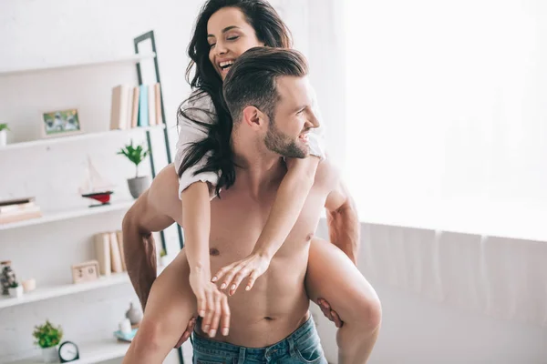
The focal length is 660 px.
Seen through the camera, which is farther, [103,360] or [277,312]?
[103,360]

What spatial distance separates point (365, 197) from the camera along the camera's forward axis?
119 inches

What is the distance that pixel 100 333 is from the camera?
3338mm

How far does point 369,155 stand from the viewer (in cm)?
297

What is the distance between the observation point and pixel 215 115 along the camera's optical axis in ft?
4.72

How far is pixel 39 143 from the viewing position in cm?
288

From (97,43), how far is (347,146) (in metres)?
1.32

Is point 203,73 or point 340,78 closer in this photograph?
point 203,73

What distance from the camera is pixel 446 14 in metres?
2.49

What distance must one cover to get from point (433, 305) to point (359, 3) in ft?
4.48

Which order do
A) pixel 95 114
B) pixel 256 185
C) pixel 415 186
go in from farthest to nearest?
pixel 95 114 > pixel 415 186 > pixel 256 185

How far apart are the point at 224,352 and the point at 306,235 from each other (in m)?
0.33

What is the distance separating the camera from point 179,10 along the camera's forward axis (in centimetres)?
338

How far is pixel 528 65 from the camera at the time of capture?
2201mm

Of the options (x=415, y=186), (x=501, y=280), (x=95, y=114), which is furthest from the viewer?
(x=95, y=114)

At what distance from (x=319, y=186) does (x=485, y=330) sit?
137cm

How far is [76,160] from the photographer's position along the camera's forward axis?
3207 mm

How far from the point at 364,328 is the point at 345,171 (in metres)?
1.76

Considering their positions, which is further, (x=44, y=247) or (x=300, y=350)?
(x=44, y=247)

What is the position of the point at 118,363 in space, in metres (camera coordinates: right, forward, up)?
(-0.78, 3.35, -0.92)

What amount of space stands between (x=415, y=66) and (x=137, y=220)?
1515 millimetres

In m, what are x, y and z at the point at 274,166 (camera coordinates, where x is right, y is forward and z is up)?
(0.00, 1.45, 0.03)

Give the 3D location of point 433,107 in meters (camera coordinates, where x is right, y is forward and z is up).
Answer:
(0.63, 2.60, 0.29)
